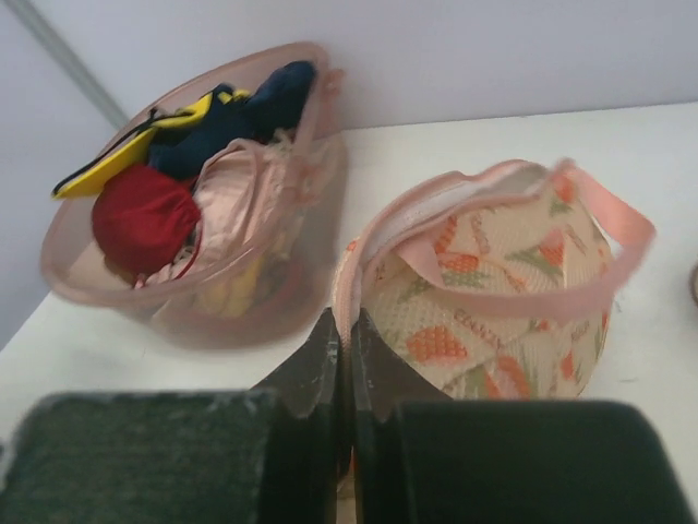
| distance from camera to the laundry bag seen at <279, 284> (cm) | 45.4 |
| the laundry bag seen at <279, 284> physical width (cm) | 30.2 |
